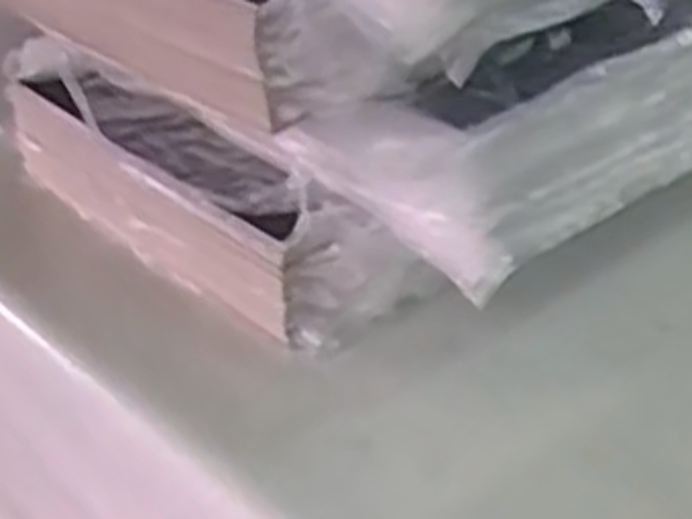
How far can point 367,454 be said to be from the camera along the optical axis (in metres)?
0.57

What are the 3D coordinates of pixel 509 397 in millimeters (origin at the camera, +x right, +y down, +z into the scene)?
(75, 64, 593)

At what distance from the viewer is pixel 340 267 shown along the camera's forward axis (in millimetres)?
604

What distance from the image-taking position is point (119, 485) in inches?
25.63

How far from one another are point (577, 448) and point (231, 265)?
0.687 ft

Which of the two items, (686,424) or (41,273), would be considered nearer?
(686,424)

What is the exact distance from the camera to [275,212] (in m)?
0.61

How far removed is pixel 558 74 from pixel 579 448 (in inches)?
6.66

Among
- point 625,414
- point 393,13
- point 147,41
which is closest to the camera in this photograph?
point 393,13

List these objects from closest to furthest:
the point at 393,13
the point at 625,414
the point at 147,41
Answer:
the point at 393,13 < the point at 625,414 < the point at 147,41

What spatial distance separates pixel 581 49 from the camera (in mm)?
613

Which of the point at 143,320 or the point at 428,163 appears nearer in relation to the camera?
the point at 428,163

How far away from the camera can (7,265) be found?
0.72 m

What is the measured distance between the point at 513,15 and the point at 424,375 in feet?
0.57

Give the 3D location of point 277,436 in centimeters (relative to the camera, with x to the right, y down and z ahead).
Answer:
(-3.1, 8.0, 58.1)

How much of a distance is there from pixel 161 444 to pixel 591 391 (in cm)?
20.0

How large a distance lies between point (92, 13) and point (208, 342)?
0.595 feet

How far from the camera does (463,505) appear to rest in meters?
0.54

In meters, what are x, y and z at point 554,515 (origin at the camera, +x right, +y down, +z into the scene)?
(0.086, 0.106, 0.534)

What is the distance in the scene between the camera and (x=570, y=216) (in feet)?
1.99

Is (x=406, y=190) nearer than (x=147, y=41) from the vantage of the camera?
Yes

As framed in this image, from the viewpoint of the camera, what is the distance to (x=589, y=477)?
55.2 cm

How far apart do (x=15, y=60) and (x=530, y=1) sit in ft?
1.05
